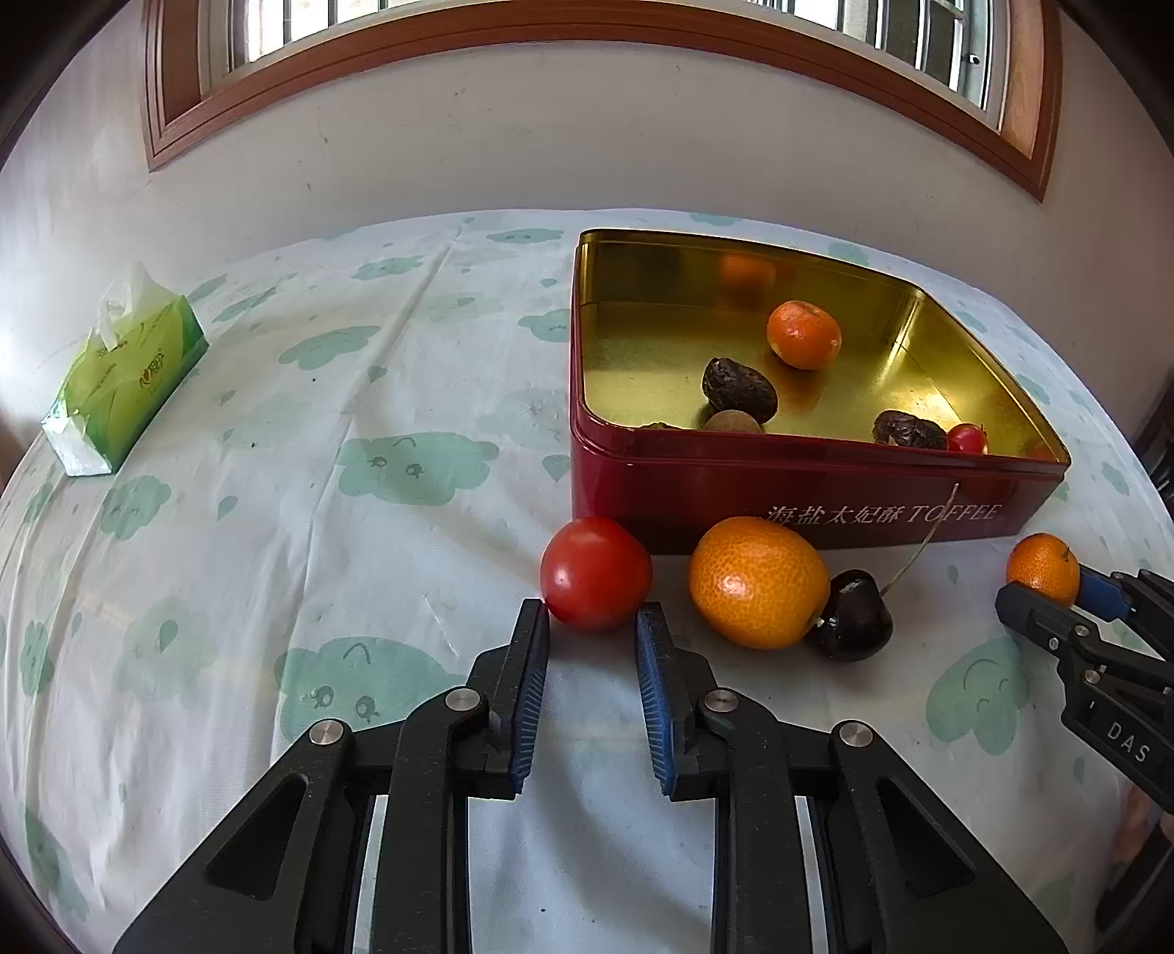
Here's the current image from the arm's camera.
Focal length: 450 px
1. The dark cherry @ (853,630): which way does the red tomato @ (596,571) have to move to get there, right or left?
right
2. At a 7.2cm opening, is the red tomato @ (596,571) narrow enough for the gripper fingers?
yep
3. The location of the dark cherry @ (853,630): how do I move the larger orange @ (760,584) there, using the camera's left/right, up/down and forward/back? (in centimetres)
3.3cm right / 1.7cm down / 0.3cm forward
